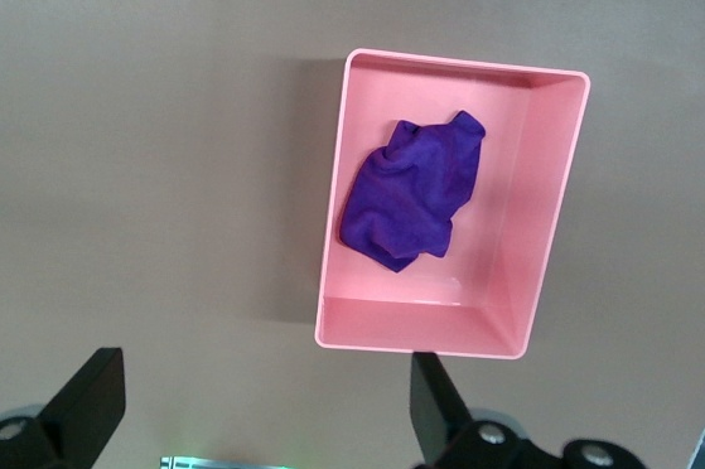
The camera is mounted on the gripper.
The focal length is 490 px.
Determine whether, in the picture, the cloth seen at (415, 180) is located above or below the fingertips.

above

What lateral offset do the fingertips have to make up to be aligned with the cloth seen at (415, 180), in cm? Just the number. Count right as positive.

+14

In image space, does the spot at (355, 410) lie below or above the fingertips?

below

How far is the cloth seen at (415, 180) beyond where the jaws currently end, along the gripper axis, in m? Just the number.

0.40

